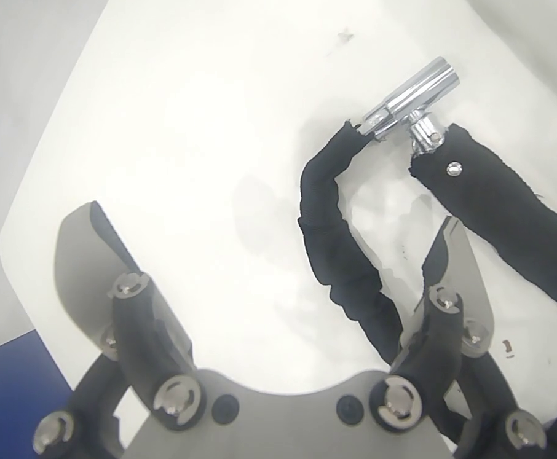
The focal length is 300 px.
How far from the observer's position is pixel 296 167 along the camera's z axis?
20.0cm

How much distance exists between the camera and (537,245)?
0.460ft

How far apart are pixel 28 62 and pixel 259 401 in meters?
1.92

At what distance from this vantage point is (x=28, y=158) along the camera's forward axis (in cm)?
145.0

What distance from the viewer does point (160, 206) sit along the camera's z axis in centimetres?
26.4

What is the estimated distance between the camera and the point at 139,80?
23.9 centimetres

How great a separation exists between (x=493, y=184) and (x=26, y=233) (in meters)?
0.49

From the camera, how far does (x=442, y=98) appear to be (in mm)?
152

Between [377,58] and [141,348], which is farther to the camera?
[377,58]

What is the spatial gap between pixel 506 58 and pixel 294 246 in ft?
0.55

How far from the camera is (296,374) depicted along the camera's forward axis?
243 millimetres

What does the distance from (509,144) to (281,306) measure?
0.600ft

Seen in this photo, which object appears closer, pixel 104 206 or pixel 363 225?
pixel 363 225

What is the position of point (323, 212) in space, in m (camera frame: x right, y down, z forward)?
(0.027, -0.011, 0.180)

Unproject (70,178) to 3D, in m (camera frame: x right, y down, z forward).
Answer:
(-0.220, -0.053, 0.309)

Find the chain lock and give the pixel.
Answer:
(340, 244)

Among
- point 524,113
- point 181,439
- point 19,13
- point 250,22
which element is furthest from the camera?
point 19,13

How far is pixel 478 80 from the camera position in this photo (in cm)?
14.3
